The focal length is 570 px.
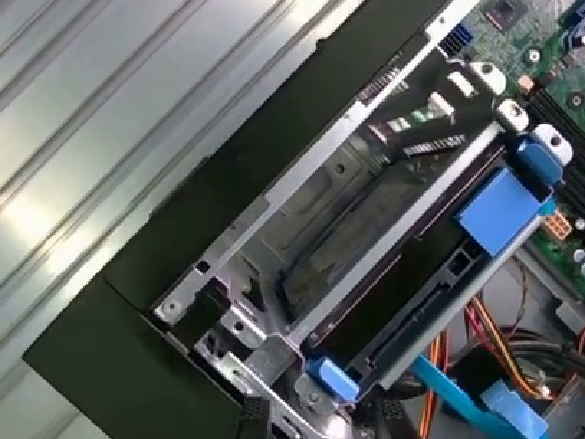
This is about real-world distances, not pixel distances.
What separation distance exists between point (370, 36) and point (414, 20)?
0.051ft

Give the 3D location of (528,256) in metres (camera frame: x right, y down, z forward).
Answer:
(0.150, 0.024, 0.363)

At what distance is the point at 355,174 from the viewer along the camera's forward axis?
35.4 centimetres

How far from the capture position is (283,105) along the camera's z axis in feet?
0.583

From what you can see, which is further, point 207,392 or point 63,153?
point 63,153

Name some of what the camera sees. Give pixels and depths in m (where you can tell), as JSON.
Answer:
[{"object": "disk", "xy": [406, 287], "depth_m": 0.206}, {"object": "metal drive cage", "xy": [263, 238]}]

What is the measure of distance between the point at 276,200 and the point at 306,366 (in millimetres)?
62

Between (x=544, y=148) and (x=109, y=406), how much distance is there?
0.563 feet

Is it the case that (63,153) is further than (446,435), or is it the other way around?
(446,435)

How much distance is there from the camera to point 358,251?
0.215 meters

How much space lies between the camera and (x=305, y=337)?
21.0cm

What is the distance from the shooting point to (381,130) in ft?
1.120

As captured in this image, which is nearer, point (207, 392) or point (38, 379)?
point (207, 392)

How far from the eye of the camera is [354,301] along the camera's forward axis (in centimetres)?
20.5

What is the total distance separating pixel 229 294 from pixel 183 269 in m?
0.033

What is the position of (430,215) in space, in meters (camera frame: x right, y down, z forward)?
(0.050, -0.002, 0.205)

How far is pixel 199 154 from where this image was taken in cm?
35.0

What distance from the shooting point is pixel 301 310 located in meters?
0.230
